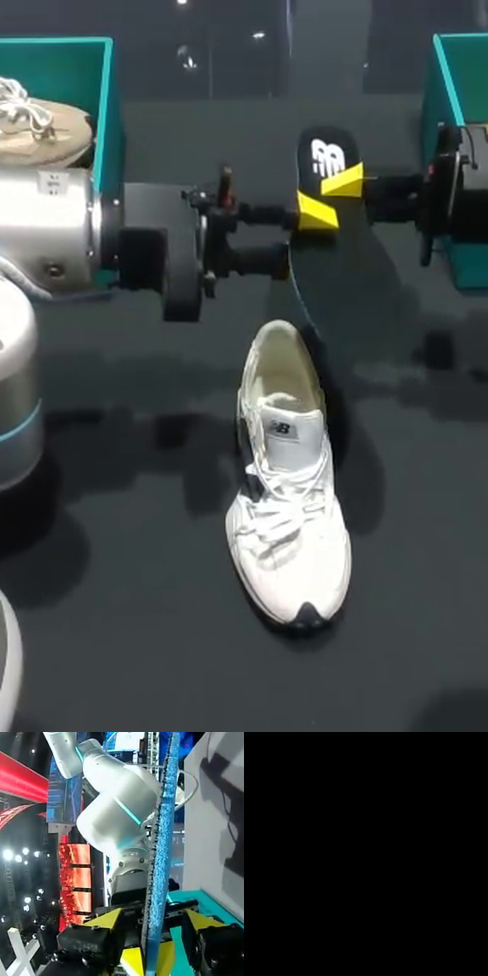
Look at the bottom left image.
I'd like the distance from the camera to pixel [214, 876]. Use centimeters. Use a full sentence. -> Looking through the camera, pixel [214, 876] is about 53.7 cm away.
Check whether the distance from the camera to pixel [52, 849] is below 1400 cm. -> Yes.
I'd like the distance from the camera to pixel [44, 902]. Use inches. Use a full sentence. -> Pixel [44, 902] is at a depth of 237.4 in.
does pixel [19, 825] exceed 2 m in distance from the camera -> Yes.
